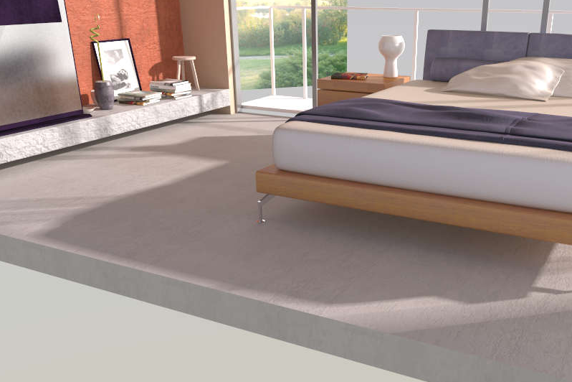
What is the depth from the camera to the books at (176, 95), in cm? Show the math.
Edge pixels: (161, 95), (191, 95)
Physical size parallel to the image plane ≈ 30.1 cm
Apparent size = 191 - 161 = 30 px
Focal length ≈ 640 px
Distance from the camera = focal length × physical size / apparent size = 640 × 30.1 / 30 = 642.1 cm
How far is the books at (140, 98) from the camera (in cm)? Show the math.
Edge pixels: (117, 98), (161, 97)
Physical size parallel to the image plane ≈ 41.4 cm
Apparent size = √((161 - 117)² + (98 - 97)²) = 44 px
Distance from the camera = focal length × physical size / apparent size = 640 × 41.4 / 44 = 602.2 cm
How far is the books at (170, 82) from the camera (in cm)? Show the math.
Edge pixels: (150, 83), (190, 82)
Physical size parallel to the image plane ≈ 39.8 cm
Apparent size = √((190 - 150)² + (83 - 82)²) = 40 px
Distance from the camera = focal length × physical size / apparent size = 640 × 39.8 / 40 = 636.8 cm
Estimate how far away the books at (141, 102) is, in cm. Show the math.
Edge pixels: (117, 101), (159, 101)
Physical size parallel to the image plane ≈ 39.9 cm
Apparent size = 159 - 117 = 42 px
Distance from the camera = focal length × physical size / apparent size = 640 × 39.9 / 42 = 608.0 cm
